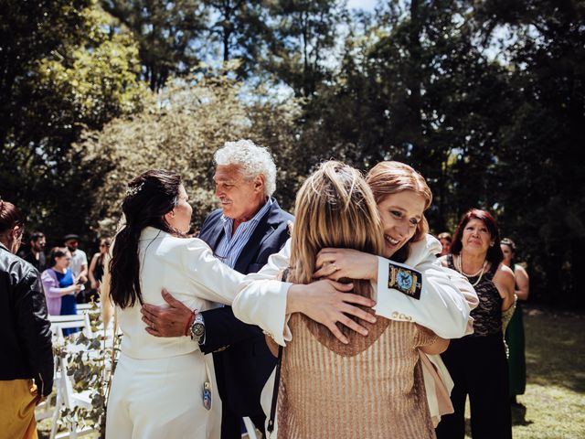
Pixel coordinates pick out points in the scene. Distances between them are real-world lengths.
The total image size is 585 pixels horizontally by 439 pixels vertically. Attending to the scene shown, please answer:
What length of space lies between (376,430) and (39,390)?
222cm

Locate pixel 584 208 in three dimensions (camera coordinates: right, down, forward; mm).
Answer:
(7765, -304, 13547)

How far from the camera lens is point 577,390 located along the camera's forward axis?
6.50 metres

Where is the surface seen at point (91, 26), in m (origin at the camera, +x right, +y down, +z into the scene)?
(-6.07, -5.82, 15.41)

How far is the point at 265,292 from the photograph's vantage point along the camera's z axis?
1654 millimetres

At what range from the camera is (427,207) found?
2.00m

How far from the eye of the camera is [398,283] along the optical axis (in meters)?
1.50

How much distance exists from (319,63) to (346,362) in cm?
2311

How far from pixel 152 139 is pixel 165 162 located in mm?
966

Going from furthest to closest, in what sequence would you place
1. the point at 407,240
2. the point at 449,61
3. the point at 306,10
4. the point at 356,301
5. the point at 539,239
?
the point at 306,10 > the point at 449,61 > the point at 539,239 > the point at 407,240 > the point at 356,301

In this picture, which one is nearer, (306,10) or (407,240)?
(407,240)

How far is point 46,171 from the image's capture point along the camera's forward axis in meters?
16.8

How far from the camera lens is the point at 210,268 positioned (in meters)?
2.31

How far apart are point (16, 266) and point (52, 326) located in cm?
239

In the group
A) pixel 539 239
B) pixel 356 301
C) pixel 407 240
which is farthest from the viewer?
pixel 539 239

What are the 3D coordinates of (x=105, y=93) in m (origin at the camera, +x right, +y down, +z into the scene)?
(-5.88, -3.95, 16.03)

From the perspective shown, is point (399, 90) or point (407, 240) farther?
point (399, 90)

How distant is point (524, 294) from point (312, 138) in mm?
11153

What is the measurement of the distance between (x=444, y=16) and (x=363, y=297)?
18646 millimetres

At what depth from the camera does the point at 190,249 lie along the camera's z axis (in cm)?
231

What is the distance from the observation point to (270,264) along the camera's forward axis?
1949 mm

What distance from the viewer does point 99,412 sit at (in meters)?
3.22

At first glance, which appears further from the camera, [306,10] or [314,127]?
[306,10]
